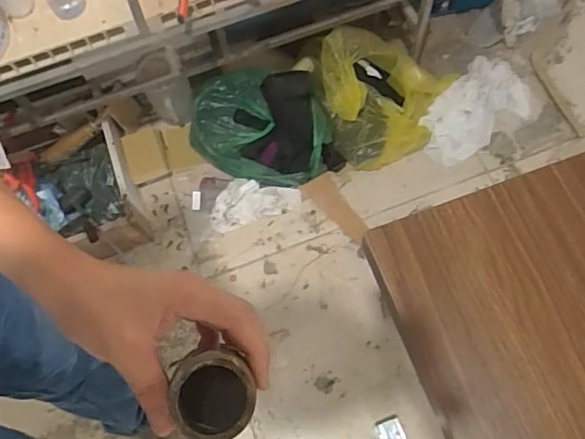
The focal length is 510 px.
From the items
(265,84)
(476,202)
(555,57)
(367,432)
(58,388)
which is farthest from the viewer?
(555,57)

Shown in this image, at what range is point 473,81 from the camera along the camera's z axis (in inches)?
57.13

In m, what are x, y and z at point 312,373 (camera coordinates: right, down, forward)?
(0.046, 0.362, 1.207)

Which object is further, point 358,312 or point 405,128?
point 405,128

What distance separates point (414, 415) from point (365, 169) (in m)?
0.63

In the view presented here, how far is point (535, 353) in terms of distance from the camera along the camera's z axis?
0.42m

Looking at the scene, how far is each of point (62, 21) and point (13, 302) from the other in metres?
0.66

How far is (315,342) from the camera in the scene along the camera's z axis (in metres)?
1.23

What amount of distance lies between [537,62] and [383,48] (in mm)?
493

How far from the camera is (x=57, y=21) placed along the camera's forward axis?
3.363ft

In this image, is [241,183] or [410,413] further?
[241,183]

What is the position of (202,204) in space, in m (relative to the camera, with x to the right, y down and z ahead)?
(-0.241, -0.041, 1.376)

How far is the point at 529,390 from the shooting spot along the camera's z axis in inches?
15.97

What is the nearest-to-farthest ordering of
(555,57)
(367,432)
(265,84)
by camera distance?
(367,432)
(265,84)
(555,57)

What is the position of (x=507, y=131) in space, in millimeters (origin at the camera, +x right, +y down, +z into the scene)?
(595, -242, 1417)

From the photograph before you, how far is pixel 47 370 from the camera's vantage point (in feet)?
2.44

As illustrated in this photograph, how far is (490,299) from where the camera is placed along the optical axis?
17.15 inches

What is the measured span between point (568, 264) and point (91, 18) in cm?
96.1

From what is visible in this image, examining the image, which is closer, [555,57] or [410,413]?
[410,413]

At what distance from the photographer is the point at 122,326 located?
12.93 inches

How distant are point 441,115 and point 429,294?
1084mm

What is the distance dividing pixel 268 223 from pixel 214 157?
0.22 m

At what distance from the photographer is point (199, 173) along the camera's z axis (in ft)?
4.64
